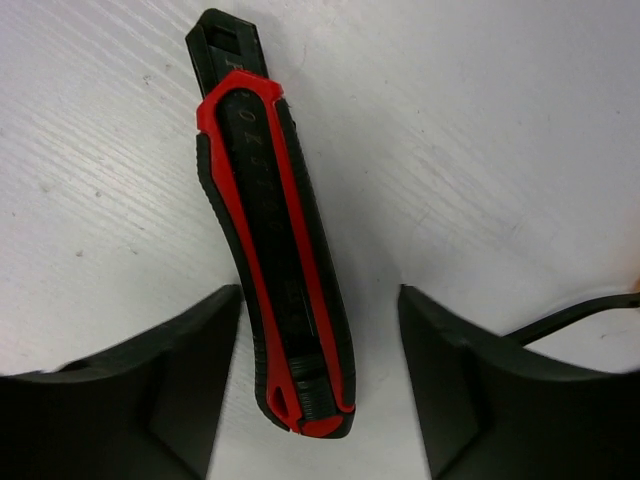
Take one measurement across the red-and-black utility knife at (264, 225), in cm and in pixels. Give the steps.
Actual size ≈ 3.1 cm
Endpoints: (225, 236), (318, 212)
Apparent size = √((318 - 225)² + (236 - 212)²) = 96 px
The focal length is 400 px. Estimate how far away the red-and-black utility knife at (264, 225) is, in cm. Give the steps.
Depth = focal length · actual size / apparent size = 400 · 3.1 / 96 = 12.9 cm
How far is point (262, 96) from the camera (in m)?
0.11
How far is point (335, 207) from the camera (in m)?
0.14
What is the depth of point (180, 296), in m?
0.15
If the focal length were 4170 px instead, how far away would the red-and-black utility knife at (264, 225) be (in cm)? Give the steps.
Depth = focal length · actual size / apparent size = 4170 · 3.1 / 96 = 134.7 cm
